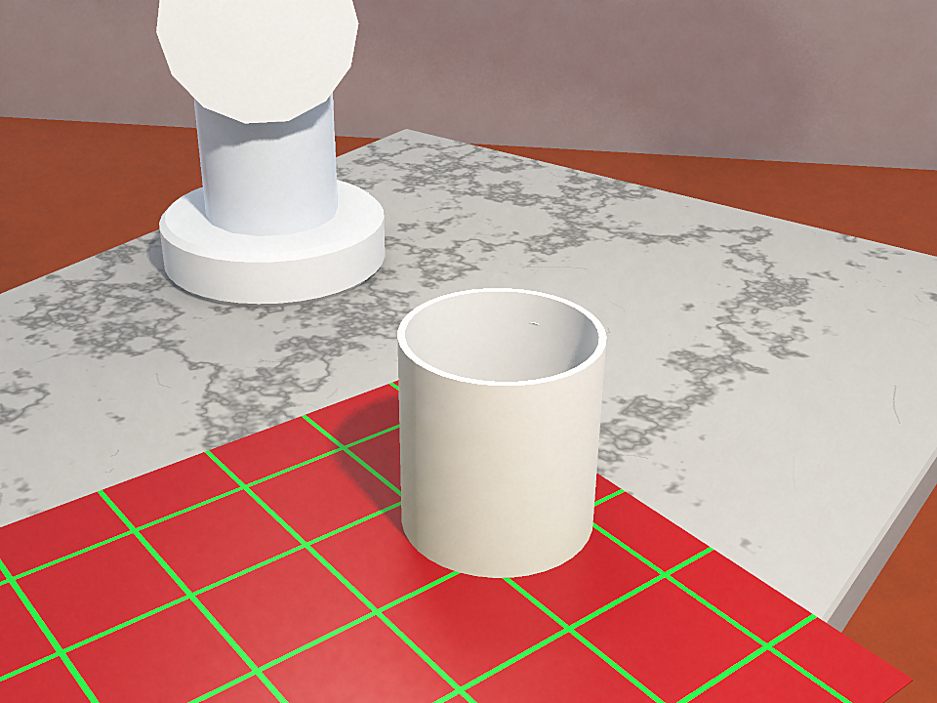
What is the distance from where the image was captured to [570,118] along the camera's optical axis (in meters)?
3.684

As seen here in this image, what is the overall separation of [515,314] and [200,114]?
0.914ft

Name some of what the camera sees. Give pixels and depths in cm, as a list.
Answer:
- mug (499, 440): 45.9 cm

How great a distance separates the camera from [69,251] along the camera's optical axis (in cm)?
300.8

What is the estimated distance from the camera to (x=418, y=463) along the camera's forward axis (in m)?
0.484

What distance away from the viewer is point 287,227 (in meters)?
0.717

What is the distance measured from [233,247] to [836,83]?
3155 mm

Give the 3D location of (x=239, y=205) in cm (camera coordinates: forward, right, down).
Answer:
(71.0, -13.7, -8.7)

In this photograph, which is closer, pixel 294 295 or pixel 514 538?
pixel 514 538

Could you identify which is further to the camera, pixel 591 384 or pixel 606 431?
pixel 606 431

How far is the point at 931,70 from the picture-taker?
3457 millimetres

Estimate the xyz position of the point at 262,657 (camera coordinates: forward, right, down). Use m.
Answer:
(0.450, -0.078, 0.116)

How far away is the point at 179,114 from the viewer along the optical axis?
3.872m

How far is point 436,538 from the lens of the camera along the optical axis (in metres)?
0.493

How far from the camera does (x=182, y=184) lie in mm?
3434

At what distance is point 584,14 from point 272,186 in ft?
9.847

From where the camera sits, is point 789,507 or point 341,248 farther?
point 341,248

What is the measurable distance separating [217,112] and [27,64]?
11.563 feet
